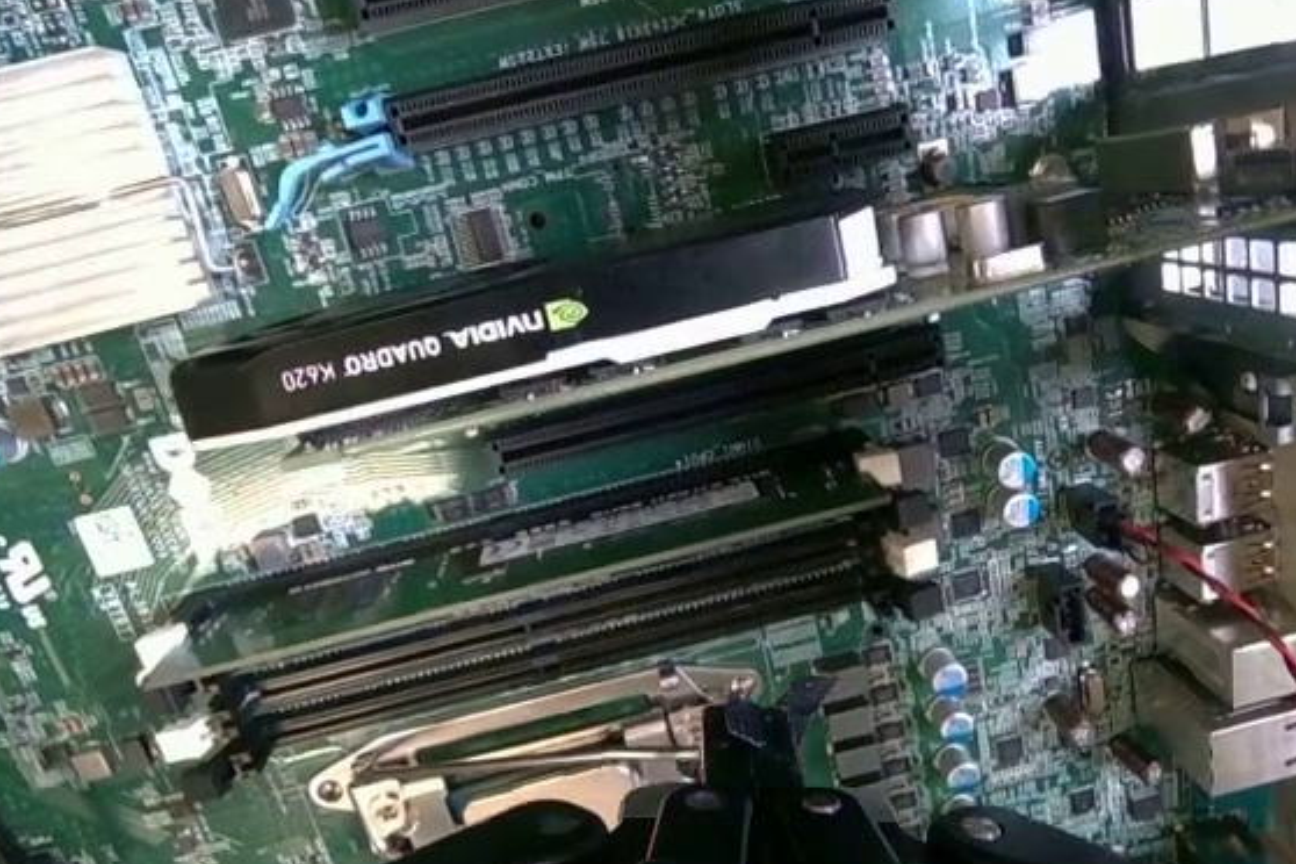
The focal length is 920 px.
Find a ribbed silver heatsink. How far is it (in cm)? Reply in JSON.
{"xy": [63, 242], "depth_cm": 15.5}
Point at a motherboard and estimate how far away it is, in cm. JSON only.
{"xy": [235, 121], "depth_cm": 16.0}
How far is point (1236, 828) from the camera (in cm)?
22.5
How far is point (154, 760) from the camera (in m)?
0.195
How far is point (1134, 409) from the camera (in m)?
0.194
